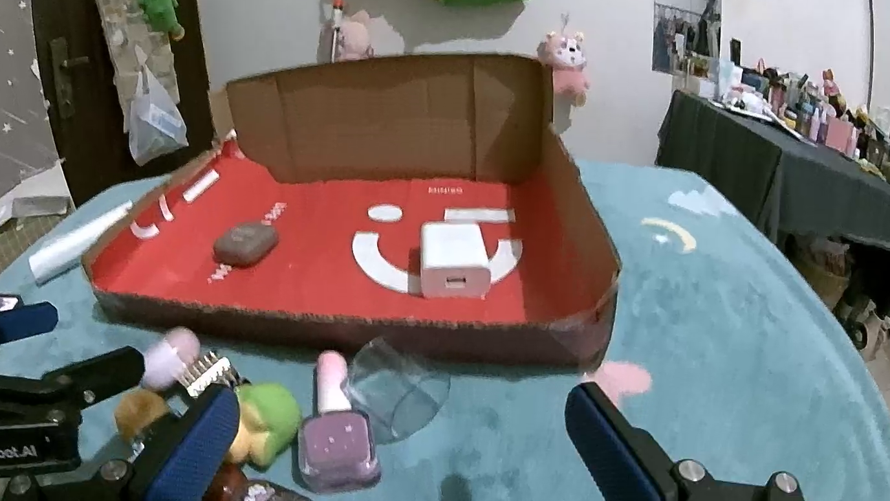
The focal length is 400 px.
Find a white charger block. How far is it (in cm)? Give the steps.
Position in the image: (455, 263)
Edges: (420, 259), (488, 259)
Size in the image = 488 - 420 = 68 px
True size ≈ 4.4 cm
Depth = focal length × true size / size in the image = 400 × 4.4 / 68 = 25.9 cm
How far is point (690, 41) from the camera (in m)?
0.953
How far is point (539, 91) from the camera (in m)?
0.349
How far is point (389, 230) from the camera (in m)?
0.346
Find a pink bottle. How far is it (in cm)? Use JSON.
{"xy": [336, 446], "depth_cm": 16.1}
